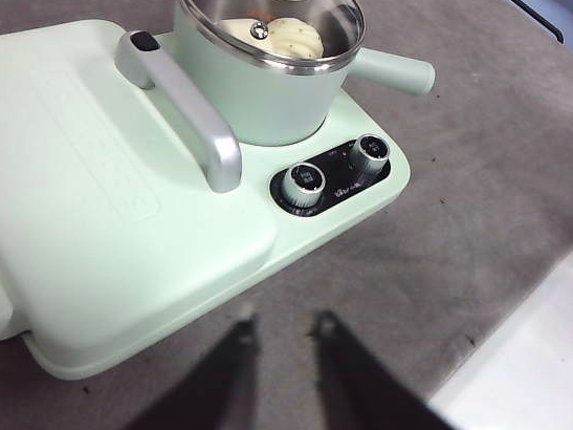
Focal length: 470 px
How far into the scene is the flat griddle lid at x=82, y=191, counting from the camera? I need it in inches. The depth is 11.9 inches.
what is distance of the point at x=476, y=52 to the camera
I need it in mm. 734 millimetres, roughly.
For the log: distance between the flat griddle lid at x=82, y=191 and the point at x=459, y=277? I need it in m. About 0.350 metres apart.
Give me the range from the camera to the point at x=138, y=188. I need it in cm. Depth: 31.4 centimetres.
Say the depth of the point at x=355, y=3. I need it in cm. 42.0 centimetres, roughly.
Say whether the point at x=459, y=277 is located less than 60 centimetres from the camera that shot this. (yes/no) yes
